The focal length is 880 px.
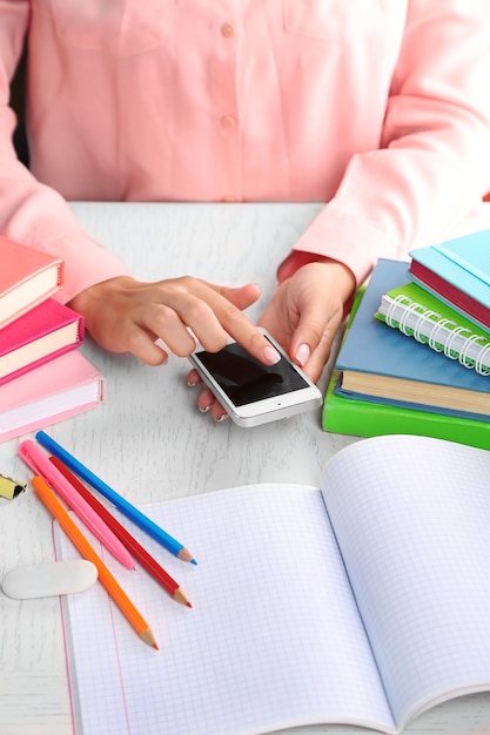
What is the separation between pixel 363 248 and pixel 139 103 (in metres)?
0.39

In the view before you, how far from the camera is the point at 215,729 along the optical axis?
0.53 m

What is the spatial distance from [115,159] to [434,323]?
613 millimetres

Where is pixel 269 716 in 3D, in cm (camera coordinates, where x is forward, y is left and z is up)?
(54, -2, -21)

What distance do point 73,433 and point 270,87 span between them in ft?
1.93

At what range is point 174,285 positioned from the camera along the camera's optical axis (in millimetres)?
852

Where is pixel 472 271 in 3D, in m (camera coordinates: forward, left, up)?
(0.79, -0.20, 0.09)

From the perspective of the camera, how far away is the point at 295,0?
1084 millimetres

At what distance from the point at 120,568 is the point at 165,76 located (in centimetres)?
71

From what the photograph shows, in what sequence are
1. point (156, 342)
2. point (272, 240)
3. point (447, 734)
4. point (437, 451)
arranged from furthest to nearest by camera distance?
point (272, 240), point (156, 342), point (437, 451), point (447, 734)

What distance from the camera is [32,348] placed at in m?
0.78

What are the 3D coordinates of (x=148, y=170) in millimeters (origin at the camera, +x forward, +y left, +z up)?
(1197, 132, 269)

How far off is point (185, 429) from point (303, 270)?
24 centimetres

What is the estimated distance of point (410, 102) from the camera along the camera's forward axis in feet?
3.79

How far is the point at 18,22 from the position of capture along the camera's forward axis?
1.17 metres

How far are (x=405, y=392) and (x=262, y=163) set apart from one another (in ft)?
1.78

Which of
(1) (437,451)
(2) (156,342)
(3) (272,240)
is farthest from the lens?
(3) (272,240)

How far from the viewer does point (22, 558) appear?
2.13 ft

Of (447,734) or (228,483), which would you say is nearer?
(447,734)

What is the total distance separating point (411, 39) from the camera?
113cm

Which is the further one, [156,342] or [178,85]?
[178,85]

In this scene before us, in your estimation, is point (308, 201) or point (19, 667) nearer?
point (19, 667)

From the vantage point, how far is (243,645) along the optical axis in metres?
0.58
